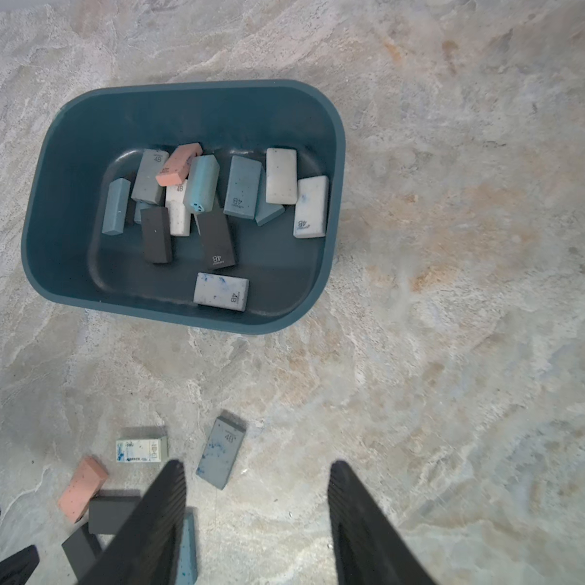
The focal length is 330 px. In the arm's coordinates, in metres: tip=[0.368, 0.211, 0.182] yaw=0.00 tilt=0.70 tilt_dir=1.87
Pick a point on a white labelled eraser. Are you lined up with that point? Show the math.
White labelled eraser: pixel (220, 291)
Spot straight below the gripper: (313, 409)
Gap right in the picture ≈ -0.072 m
Gap up in the picture ≈ 0.086 m
Picture right, in the arm's axes = (cos(yaw), sin(yaw)) = (cos(0.00), sin(0.00)) = (1.000, 0.000)
Picture up, in the arm's axes = (-sin(yaw), cos(yaw)) = (0.000, 1.000)
Move = gap right × picture right + gap up × picture up = -0.072 × (1.000, 0.000) + 0.086 × (0.000, 1.000) = (-0.072, 0.086) m
Target = tip + move = (0.368, 0.211) + (-0.072, 0.086) = (0.296, 0.297) m
Distance to move = √((-0.072)² + 0.086²) = 0.112 m
Lined up (within 0.02 m)? 0.112 ≥ 0.02, so no
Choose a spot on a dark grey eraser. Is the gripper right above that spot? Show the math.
Dark grey eraser: pixel (155, 218)
Spot straight below the gripper: (313, 409)
Gap right in the picture ≈ -0.127 m
Gap up in the picture ≈ 0.144 m
Picture right, in the arm's axes = (cos(yaw), sin(yaw)) = (cos(0.00), sin(0.00)) = (1.000, 0.000)
Picture up, in the arm's axes = (-sin(yaw), cos(yaw)) = (0.000, 1.000)
Move = gap right × picture right + gap up × picture up = -0.127 × (1.000, 0.000) + 0.144 × (0.000, 1.000) = (-0.127, 0.144) m
Target = tip + move = (0.368, 0.211) + (-0.127, 0.144) = (0.241, 0.355) m
Distance to move = √((-0.127)² + 0.144²) = 0.192 m
Lined up (within 0.02 m)? 0.192 ≥ 0.02, so no
